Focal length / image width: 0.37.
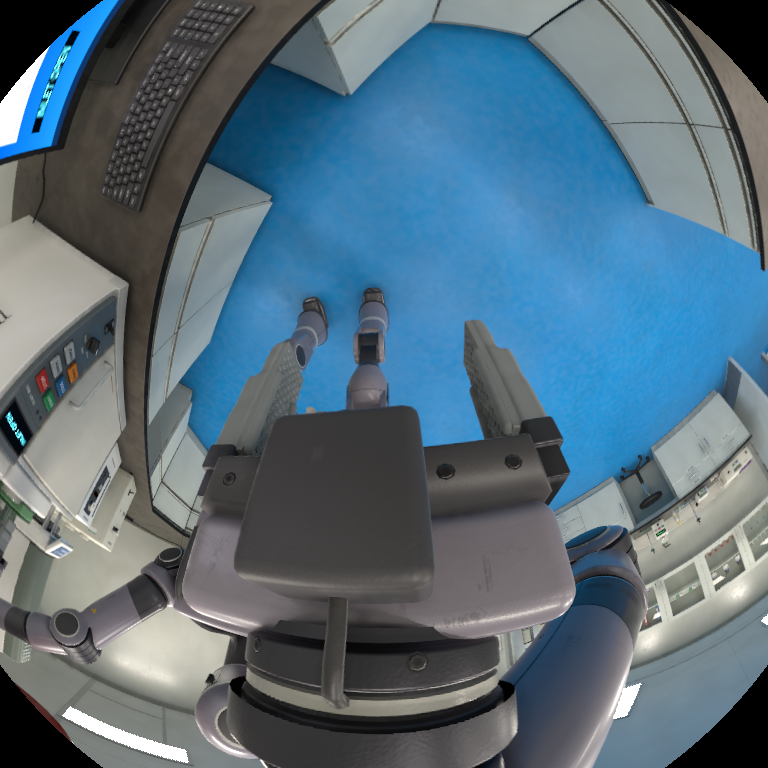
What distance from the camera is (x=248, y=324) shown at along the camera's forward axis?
139.0cm

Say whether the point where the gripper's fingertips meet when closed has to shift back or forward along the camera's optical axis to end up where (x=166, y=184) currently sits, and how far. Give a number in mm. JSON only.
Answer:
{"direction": "forward", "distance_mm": 161}

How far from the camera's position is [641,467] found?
2.372 m

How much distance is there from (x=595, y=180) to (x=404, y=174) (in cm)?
93.6

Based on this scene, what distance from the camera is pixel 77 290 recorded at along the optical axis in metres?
0.308

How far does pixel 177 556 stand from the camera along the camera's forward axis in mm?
406

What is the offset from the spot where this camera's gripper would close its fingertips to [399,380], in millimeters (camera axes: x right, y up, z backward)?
(92, 2, -1480)

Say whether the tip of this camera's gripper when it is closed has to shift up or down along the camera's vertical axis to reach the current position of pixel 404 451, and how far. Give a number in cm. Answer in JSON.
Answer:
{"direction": "down", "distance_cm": 3.0}

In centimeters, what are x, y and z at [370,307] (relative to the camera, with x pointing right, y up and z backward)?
(-5.8, 32.6, -119.2)

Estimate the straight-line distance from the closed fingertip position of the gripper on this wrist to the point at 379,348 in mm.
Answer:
764

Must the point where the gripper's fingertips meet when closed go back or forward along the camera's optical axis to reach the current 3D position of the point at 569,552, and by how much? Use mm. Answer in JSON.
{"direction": "forward", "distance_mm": 33}

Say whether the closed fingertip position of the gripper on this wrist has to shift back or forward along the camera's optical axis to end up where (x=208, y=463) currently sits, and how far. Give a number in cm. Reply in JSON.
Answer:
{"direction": "back", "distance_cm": 6.9}

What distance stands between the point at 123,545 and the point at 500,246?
3.860 m

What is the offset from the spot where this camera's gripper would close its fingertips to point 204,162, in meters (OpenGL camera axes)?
(-0.307, 0.364, -0.163)

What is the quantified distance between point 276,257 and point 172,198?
876 millimetres

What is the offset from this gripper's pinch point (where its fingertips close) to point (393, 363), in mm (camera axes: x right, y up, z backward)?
(55, 94, -1404)

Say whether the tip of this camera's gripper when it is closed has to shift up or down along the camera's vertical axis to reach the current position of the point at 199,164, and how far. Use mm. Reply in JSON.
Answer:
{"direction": "up", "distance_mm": 353}

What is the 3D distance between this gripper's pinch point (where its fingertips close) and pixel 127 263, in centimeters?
64.5

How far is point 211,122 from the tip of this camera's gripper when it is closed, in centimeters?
50.3

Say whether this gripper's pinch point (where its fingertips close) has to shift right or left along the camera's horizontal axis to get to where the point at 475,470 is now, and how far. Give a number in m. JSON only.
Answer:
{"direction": "right", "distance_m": 0.026}
